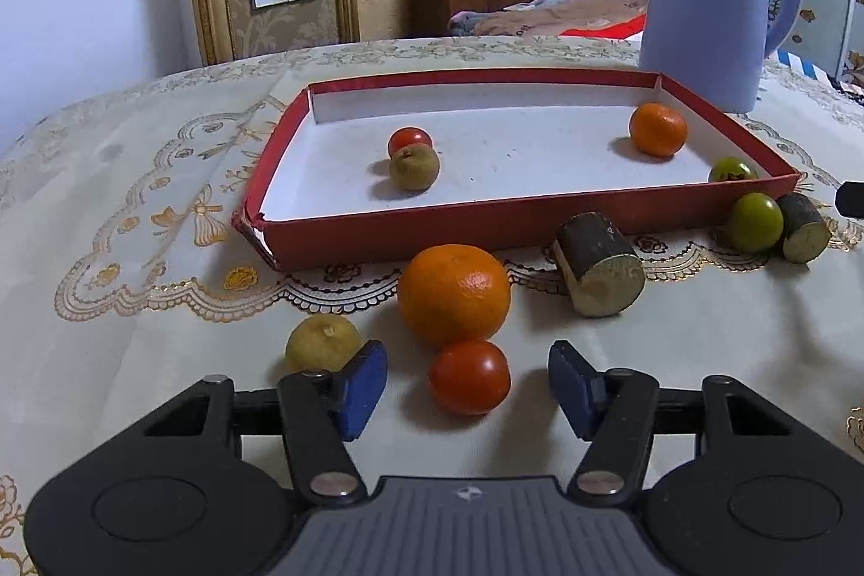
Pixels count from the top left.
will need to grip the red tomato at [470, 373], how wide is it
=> 2.7 cm
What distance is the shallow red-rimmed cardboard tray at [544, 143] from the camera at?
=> 32.0 cm
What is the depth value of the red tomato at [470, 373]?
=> 14.5 cm
